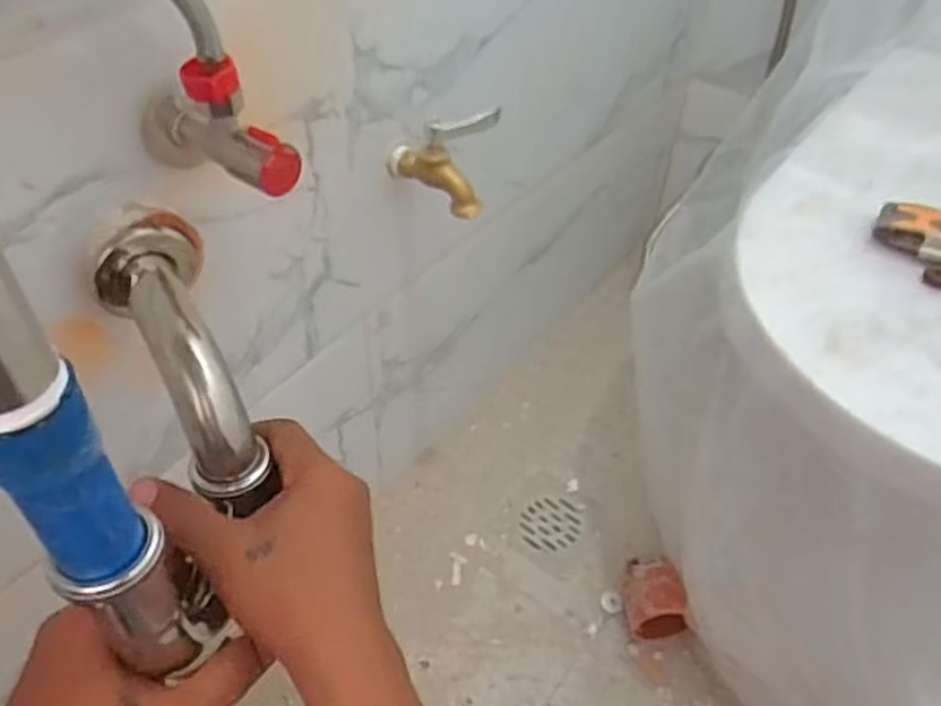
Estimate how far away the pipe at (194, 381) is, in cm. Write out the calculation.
Opposite edges: (127, 224), (266, 502)
Actual span ≈ 16.6 cm
Span in the image = √((266 − 127)² + (502 − 224)²) = 311 px
Focal length ≈ 790 px
Distance from the camera = focal length × actual span ÷ span in the image = 790 × 16.6 ÷ 311 = 42.2 cm
